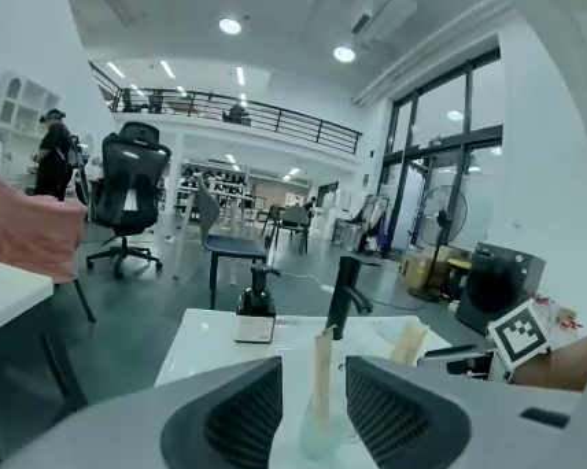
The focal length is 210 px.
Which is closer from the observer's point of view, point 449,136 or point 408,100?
point 449,136

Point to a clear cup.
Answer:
[317,432]

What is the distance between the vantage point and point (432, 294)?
2.258 metres

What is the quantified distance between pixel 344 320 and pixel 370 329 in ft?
0.373

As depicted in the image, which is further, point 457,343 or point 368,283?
point 368,283

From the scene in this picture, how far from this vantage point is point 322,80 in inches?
215.96

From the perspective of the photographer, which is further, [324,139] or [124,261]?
[324,139]

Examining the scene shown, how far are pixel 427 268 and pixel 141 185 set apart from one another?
320.2 centimetres

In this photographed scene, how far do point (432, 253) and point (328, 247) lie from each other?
2368mm

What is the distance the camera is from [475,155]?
2.622 metres

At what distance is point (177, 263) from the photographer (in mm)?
1586

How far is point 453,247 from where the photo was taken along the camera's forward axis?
274.4 centimetres

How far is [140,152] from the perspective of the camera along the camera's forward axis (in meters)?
1.304

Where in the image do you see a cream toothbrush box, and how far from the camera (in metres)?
(322, 362), 0.241 metres

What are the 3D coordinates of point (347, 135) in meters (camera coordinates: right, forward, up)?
(1.614, 5.982, 3.095)

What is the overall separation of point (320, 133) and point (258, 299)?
249.96 inches

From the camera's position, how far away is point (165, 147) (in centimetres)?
144.6

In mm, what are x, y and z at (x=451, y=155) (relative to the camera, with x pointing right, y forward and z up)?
(2848, 3092, 1527)

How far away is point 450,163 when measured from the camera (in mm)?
3174
